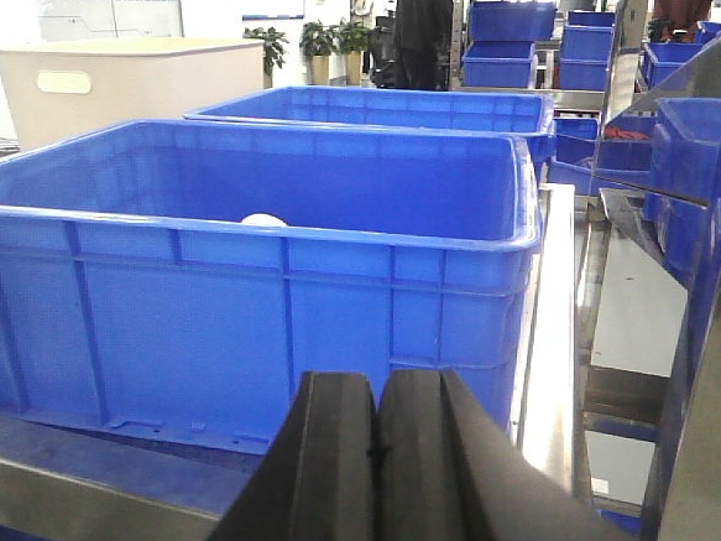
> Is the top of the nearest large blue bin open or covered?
The top of the nearest large blue bin is open.
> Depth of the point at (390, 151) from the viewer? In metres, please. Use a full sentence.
The distance between the camera and the point at (390, 151) comes out to 0.633 meters.
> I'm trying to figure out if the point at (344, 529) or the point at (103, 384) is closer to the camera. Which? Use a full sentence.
Of the two, the point at (344, 529) and the point at (103, 384), the one nearest the camera is the point at (344, 529).
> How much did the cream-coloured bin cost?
Can't tell from the photo.
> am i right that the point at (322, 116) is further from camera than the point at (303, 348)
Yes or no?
Yes
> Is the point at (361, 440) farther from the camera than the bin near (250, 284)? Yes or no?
No
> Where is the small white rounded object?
It is inside the nearest large blue bin.
